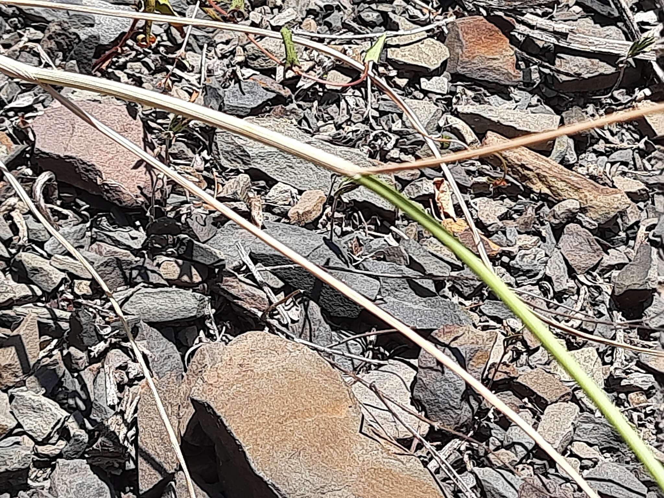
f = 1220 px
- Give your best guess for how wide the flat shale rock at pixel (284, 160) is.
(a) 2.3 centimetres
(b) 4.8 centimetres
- a
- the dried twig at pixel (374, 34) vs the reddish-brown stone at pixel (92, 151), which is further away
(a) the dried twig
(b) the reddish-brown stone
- a
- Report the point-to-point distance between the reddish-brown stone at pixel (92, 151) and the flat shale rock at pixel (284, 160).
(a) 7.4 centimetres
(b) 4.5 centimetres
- a
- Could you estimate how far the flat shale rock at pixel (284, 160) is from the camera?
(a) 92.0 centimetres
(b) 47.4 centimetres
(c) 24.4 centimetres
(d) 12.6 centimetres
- b
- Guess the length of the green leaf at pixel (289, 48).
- 1.5 centimetres
